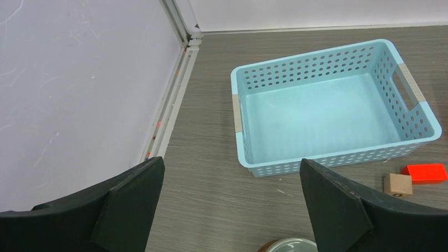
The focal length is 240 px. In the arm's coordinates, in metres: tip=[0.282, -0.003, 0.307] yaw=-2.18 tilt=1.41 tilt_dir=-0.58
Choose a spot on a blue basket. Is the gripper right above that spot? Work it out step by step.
Blue basket: pixel (333, 161)
Where the gripper would land: (264, 233)
Offset right in the picture ≈ 0.121 m
Offset up in the picture ≈ 0.099 m
Picture right, in the arm's axes = (cos(yaw), sin(yaw)) = (cos(-2.18), sin(-2.18)) = (-0.572, -0.820)
Picture up, in the arm's axes = (-sin(yaw), cos(yaw)) = (0.820, -0.572)
Move = offset right · picture right + offset up · picture up = 0.121 · (-0.572, -0.820) + 0.099 · (0.820, -0.572) = (0.012, -0.156) m
New position = tip + move = (0.282, -0.003) + (0.012, -0.156) = (0.294, -0.159) m
Distance to move = √(0.012² + (-0.156)²) = 0.156 m
Lined up (within 0.02 m)? 0.156 ≥ 0.02, so no
